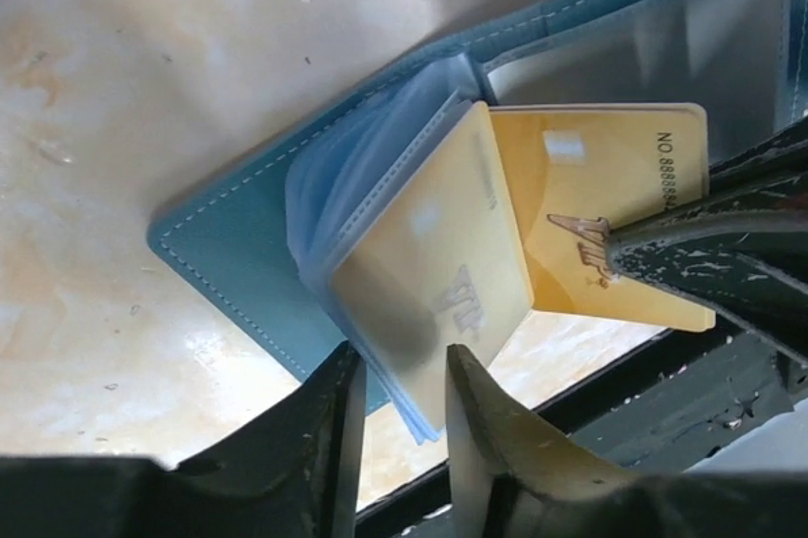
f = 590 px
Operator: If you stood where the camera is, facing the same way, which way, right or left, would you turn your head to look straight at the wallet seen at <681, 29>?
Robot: right
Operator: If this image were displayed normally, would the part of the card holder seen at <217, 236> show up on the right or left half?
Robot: left
